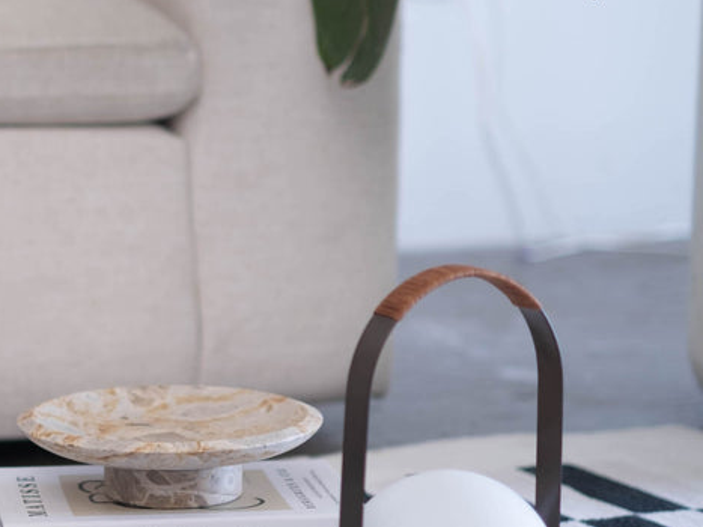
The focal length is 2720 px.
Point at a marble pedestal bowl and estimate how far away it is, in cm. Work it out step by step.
Location: (172, 438)
Endpoints: (29, 435), (321, 422)
Span in pixels = sqrt((321 - 29)**2 + (435 - 422)**2) = 292 px
Actual span ~ 18.3 cm
Distance = focal length * actual span / span in pixels = 2720 * 18.3 / 292 = 170.5 cm
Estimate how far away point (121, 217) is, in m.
2.109
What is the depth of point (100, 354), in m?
2.113
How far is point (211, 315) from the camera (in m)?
2.146
